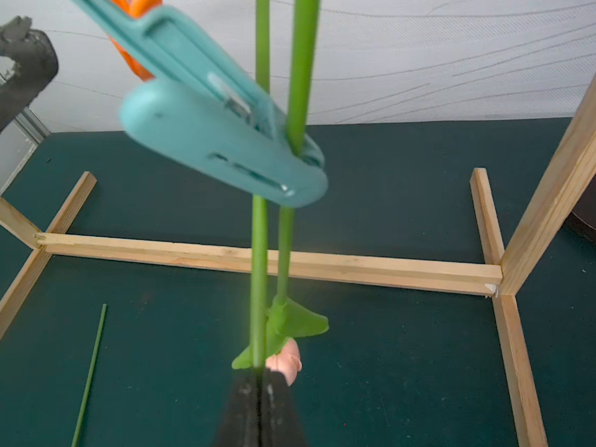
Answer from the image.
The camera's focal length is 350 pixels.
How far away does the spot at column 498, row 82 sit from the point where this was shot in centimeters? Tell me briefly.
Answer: 49.2 centimetres or so.
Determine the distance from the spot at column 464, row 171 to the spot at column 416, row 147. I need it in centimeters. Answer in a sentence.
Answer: I'd say 7.0 centimetres.
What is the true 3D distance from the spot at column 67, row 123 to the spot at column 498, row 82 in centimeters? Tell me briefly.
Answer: Estimated: 77.6 centimetres.
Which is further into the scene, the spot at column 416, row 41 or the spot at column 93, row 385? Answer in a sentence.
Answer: It would be the spot at column 416, row 41.
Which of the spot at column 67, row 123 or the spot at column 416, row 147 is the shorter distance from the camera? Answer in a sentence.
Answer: Pretty sure it's the spot at column 416, row 147.
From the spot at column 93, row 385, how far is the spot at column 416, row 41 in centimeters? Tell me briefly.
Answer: Roughly 55.7 centimetres.
